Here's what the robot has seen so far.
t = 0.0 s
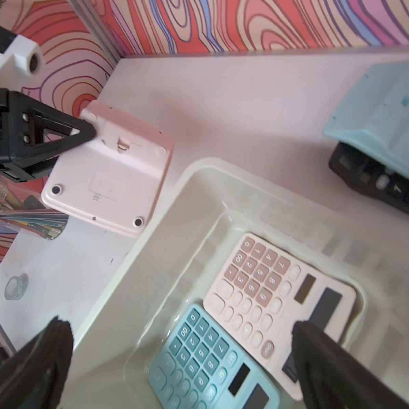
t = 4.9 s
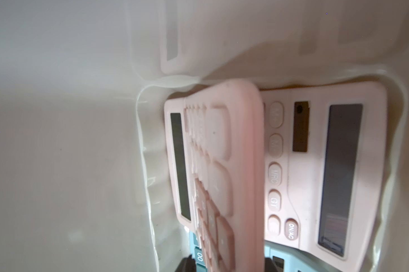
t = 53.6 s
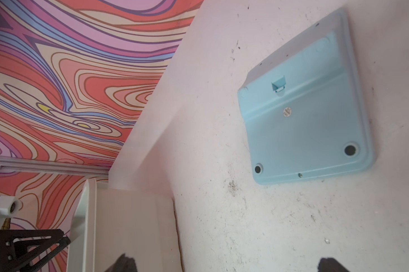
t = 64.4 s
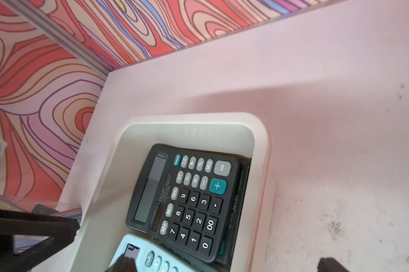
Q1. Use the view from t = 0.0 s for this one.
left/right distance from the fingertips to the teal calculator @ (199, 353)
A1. right by 1.6 cm

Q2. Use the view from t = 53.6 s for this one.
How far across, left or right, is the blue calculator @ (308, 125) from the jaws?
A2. right by 7.2 cm

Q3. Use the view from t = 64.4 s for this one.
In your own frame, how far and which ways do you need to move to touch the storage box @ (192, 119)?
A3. left by 4.4 cm / up by 3.4 cm / forward by 14.4 cm

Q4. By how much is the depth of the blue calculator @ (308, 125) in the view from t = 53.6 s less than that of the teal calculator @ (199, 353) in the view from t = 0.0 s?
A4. 11.2 cm

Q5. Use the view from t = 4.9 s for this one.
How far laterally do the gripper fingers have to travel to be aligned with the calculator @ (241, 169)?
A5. right by 0.3 cm

